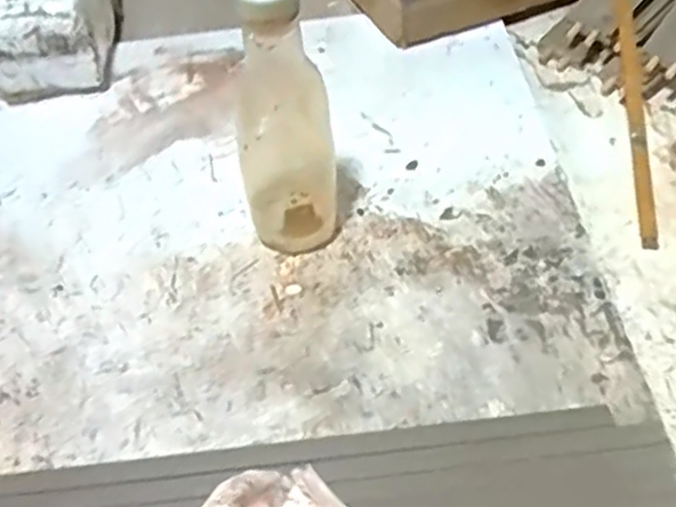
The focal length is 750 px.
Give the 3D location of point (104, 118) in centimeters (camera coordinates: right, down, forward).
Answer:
(-24.9, -14.2, 79.4)

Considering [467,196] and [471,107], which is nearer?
[467,196]

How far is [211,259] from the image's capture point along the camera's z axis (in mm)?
651

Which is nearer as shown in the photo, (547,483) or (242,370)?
(547,483)

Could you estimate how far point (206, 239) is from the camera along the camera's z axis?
0.66m

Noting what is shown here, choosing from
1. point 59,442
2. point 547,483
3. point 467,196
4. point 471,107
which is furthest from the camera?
point 471,107

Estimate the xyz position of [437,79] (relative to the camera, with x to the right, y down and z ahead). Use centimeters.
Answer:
(10.1, -17.8, 79.5)

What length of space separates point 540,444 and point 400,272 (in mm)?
214

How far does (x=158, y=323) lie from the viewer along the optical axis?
1.996 ft

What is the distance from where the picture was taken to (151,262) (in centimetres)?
64.8

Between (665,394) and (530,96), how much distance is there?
0.34m

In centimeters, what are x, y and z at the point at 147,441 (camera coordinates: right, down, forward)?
(-14.0, 13.8, 53.7)

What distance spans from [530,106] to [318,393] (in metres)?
0.38

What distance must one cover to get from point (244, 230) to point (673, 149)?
15.90 inches

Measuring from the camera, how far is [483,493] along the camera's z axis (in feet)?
1.41

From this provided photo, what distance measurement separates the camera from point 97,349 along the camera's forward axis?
59.2 centimetres

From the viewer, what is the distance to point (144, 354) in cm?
58.5

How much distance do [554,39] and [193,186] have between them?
0.41m

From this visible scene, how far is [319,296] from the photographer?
61.5 cm

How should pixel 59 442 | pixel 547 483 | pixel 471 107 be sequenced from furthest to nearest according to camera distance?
pixel 471 107
pixel 59 442
pixel 547 483

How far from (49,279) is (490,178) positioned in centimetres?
40.2

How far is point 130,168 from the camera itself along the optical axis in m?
0.74

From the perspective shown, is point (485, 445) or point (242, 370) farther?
point (242, 370)
